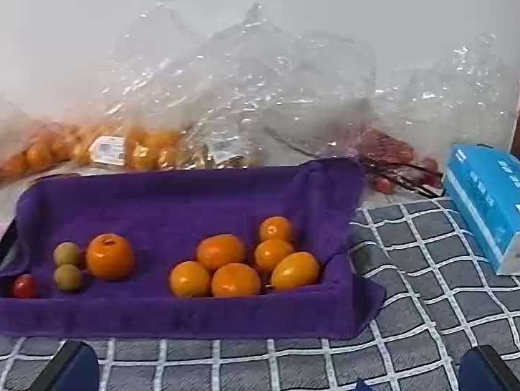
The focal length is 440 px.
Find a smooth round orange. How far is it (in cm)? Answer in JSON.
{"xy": [236, 279], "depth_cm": 35.1}
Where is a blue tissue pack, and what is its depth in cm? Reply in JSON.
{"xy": [519, 227], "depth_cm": 35.6}
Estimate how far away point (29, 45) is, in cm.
55.6
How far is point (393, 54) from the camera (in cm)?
60.1
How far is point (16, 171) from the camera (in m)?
0.544
